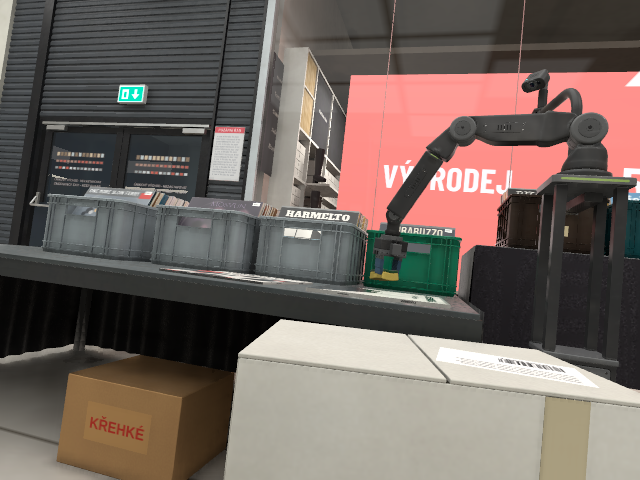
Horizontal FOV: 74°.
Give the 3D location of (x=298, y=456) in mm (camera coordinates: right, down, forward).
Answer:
(-25, 254, 502)

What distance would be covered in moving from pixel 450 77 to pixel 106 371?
4485 millimetres

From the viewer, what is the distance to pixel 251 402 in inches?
20.04

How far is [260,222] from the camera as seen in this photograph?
164.2 centimetres

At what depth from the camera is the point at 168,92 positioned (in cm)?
502.9

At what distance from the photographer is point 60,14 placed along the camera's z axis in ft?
18.279

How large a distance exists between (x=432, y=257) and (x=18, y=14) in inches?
270.16

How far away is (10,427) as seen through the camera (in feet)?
4.407

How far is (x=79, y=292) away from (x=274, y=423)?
230.7 centimetres

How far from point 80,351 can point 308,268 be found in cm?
162.2

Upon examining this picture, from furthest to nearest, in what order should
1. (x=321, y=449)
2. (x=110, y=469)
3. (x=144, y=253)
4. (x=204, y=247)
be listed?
1. (x=144, y=253)
2. (x=204, y=247)
3. (x=110, y=469)
4. (x=321, y=449)

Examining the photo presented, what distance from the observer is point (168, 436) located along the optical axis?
3.566ft

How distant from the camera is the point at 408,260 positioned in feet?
5.146

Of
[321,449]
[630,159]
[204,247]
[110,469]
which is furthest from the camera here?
[630,159]

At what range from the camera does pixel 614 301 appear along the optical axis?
3.441 ft

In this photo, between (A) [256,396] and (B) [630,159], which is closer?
(A) [256,396]

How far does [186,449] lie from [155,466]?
81 millimetres

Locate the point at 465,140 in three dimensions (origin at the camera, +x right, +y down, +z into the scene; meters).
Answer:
(0.427, -0.292, 1.258)

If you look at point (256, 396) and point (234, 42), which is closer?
point (256, 396)

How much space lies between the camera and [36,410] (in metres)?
1.495

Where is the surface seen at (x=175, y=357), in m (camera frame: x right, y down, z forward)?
(-0.769, 0.625, 2.279)

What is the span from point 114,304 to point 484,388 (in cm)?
233.8

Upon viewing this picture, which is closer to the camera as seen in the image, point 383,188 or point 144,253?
point 144,253
